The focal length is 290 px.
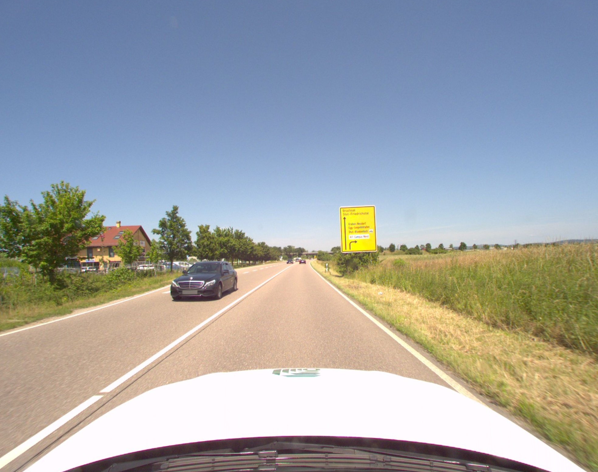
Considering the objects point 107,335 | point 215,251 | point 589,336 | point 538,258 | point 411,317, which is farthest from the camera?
point 215,251

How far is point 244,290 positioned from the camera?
1414cm

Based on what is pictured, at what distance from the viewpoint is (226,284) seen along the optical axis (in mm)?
12243

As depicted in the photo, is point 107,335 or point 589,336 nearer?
point 589,336

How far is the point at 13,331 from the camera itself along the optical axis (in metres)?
6.52

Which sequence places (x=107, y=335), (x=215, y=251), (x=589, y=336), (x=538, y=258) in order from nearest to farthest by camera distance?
(x=589, y=336)
(x=107, y=335)
(x=538, y=258)
(x=215, y=251)

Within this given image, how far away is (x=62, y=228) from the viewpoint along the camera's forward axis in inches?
577

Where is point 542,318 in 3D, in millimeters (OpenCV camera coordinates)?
(4666, 1569, 5669)

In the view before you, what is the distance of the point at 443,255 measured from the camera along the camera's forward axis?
22.0 metres

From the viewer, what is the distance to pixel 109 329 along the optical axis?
624 centimetres

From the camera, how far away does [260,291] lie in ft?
43.7

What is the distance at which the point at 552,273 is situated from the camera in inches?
304

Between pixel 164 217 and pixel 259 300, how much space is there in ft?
89.1

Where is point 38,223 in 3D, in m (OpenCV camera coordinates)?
(-12.63, -0.61, 14.03)

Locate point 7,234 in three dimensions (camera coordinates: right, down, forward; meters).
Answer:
(-14.89, -0.09, 14.72)

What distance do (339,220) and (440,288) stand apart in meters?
16.4

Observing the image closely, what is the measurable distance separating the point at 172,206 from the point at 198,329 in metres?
31.9

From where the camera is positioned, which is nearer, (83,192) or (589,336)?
(589,336)

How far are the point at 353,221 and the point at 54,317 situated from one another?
18999 mm

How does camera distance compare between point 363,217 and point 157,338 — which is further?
point 363,217

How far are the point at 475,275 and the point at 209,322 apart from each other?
9.18 m

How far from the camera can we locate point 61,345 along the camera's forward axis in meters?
5.11

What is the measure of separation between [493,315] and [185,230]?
3437cm
